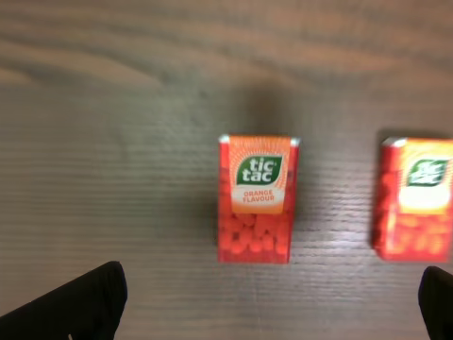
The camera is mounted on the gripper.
1. In this picture, how far from the camera is the small candy box located at (x=259, y=159)?
[A] 5.7 inches
[B] 2.7 inches
[C] 4.0 inches
[D] 8.3 inches
A
2. I need the width of the small candy box located at (x=259, y=159).
[A] 2.9 inches
[B] 1.5 inches
B
3. Please tell me how long the small candy box located at (x=259, y=159) is.
[A] 2.6 inches
[B] 5.1 inches
[C] 3.6 inches
[D] 1.8 inches
A
